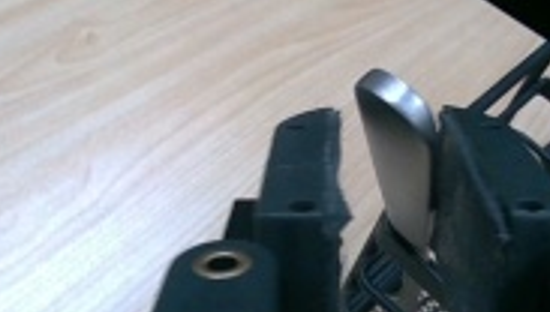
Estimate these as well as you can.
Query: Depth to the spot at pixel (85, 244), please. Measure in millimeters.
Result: 268
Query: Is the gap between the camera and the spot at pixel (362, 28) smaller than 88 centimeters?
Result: Yes.
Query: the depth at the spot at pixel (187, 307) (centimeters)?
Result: 7.0
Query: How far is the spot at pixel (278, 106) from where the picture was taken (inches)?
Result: 13.4
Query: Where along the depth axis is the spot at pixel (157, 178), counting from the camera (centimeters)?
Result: 29.6
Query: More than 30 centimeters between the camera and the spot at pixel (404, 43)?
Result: Yes.
